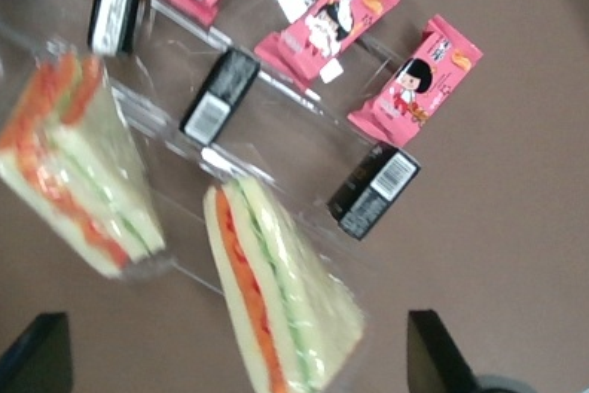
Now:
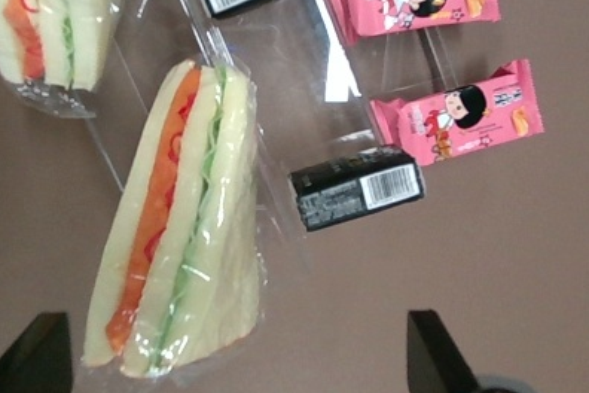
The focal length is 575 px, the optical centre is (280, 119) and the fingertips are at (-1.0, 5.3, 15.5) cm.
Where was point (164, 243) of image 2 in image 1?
[270, 317]
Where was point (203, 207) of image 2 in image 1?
[279, 280]
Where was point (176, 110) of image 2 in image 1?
[224, 227]
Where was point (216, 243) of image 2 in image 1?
[301, 298]
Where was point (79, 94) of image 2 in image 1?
[159, 255]
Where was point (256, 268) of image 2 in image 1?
[340, 290]
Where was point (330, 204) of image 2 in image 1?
[362, 213]
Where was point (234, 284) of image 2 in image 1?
[330, 312]
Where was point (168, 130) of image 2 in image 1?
[227, 242]
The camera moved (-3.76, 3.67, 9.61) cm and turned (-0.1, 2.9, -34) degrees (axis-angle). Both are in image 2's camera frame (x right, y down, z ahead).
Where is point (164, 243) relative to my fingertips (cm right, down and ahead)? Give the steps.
Match in image 1: (270, 317)
Lens distortion: small
With the camera's turn undone = (270, 317) rotated by (0.1, -2.9, 34) degrees = (133, 269)
Shift in x = 133 - 164 = -31 px
Pixels from centre = 133 - 280 = -147 px
Depth = (focal length * move right - pixels from centre * move ahead) / shift = (575 * (-3.76) - (-147) * 9.61) / (-31) = (-2162 - (-1412.67)) / (-31) = -749.33 / (-31) = 24.2 cm
Right of the camera = (x - centre x) * depth / focal length = (164 - 280) * 24.2 / 575 = -4.9 cm
Down from the camera = (y - centre y) * depth / focal length = (243 - 119) * 24.2 / 575 = 5.2 cm
From the fingertips = (right, down, depth) - fingertips = (-4.9, 5.2, 24.2) - (-1.0, 5.3, 15.5) = (-3.9, -0.1, 8.7) cm
Would closing now pinch that exact spot? no
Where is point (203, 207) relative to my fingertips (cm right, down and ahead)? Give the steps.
Match in image 1: (279, 280)
Lens distortion: small
With the camera's turn undone = (279, 280) rotated by (0.1, -2.9, 34) degrees = (161, 243)
Shift in x = 161 - 203 = -42 px
Pixels from centre = 161 - 280 = -119 px
Depth = (focal length * move right - pixels from centre * move ahead) / shift = (575 * (-3.76) - (-119) * 9.61) / (-42) = (-2162 - (-1143.59)) / (-42) = -1018.41 / (-42) = 24.2 cm
Right of the camera = (x - centre x) * depth / focal length = (203 - 280) * 24.2 / 575 = -3.2 cm
Down from the camera = (y - centre y) * depth / focal length = (207 - 119) * 24.2 / 575 = 3.7 cm
From the fingertips = (right, down, depth) - fingertips = (-3.2, 3.7, 24.2) - (-1.0, 5.3, 15.5) = (-2.2, -1.6, 8.7) cm
Would closing now pinch that exact spot? no
